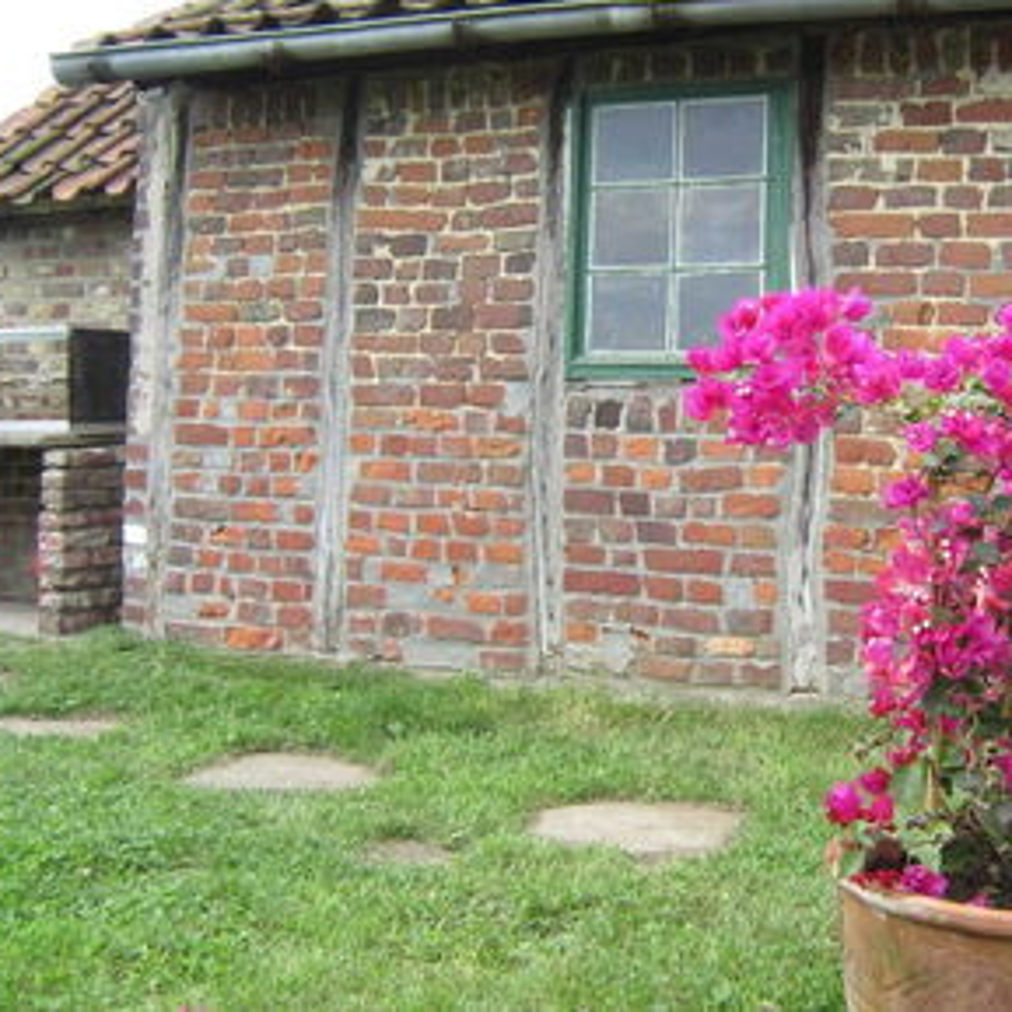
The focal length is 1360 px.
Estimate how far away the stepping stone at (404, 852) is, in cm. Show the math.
Opposite edges: (367, 851), (452, 857)
Actual size ≈ 23.8 cm
Size in pixels = √((452 − 367)² + (857 − 851)²) = 85 px
Depth = focal length × actual size ÷ size in pixels = 1360 × 23.8 ÷ 85 = 380.8 cm
